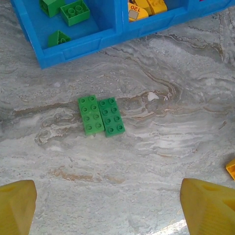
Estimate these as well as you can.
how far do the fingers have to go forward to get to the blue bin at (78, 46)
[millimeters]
268 mm

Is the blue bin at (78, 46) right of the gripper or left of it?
left

